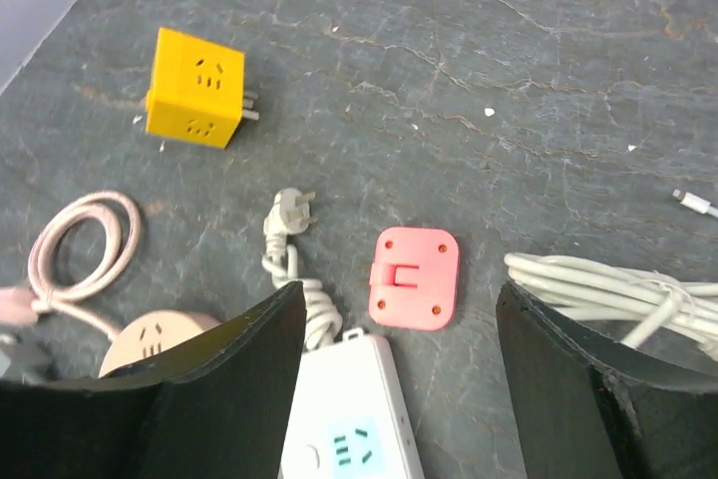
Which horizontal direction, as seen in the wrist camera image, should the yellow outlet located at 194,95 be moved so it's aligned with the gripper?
right
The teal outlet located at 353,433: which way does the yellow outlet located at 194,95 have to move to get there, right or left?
right
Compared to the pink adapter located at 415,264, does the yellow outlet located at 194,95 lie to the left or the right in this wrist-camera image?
left
